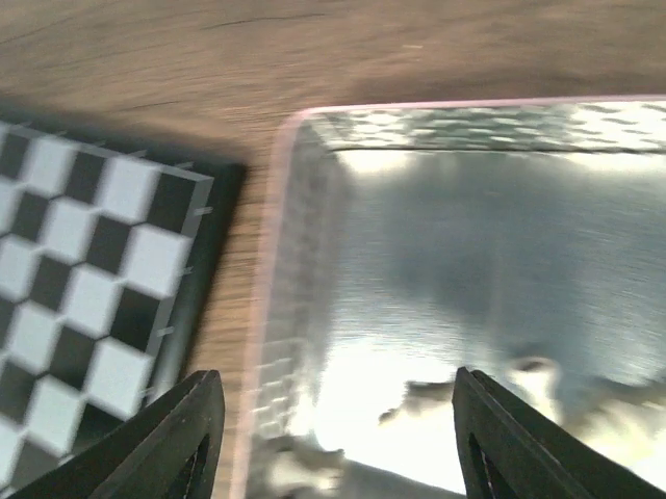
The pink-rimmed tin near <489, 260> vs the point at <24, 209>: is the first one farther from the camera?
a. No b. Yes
a
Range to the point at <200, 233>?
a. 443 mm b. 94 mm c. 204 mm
c
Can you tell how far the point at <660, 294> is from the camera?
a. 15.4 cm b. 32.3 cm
a
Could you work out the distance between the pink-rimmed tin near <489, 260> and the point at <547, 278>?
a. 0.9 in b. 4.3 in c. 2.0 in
a
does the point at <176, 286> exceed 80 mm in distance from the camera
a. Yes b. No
a
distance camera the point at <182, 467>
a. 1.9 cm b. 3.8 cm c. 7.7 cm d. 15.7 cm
c
